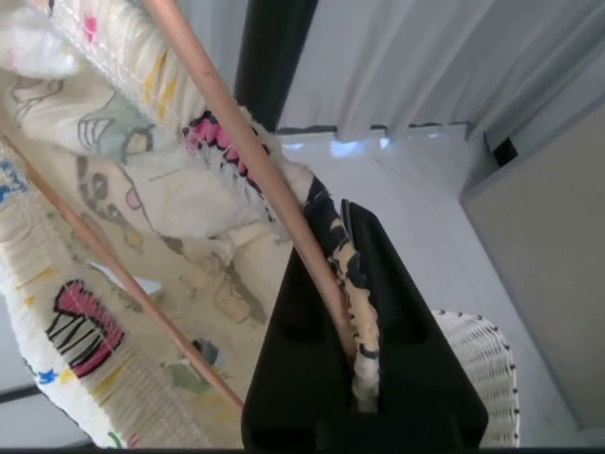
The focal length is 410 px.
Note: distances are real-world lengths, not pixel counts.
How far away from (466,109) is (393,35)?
24.38 inches

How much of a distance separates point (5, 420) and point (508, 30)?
1632 mm

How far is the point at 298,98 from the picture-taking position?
1.22 metres

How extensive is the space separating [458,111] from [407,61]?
18.50 inches

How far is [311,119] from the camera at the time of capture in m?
1.32

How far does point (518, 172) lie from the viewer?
123.3cm

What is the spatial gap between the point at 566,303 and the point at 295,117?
0.97 metres

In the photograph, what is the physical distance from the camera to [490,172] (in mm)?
1576

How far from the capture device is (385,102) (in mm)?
1324

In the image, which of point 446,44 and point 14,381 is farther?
point 446,44

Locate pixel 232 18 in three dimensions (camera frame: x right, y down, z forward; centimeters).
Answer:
(-14.8, -44.0, 85.9)

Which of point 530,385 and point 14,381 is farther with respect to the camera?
point 530,385

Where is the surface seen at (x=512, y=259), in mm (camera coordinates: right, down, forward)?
(673, 103, 1310)

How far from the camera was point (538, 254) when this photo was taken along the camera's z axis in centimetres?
122.0

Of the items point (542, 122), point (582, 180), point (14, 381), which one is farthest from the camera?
point (542, 122)

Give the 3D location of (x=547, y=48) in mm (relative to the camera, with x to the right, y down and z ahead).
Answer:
(750, -546, 1241)

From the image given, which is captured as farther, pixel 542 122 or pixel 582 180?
pixel 542 122

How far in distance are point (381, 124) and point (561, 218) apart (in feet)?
2.09

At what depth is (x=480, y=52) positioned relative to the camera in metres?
1.27

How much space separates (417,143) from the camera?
153.1 cm

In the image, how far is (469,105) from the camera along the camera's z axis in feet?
5.01

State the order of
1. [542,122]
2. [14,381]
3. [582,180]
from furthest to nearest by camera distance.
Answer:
[542,122]
[582,180]
[14,381]

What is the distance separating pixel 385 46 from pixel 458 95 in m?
0.50
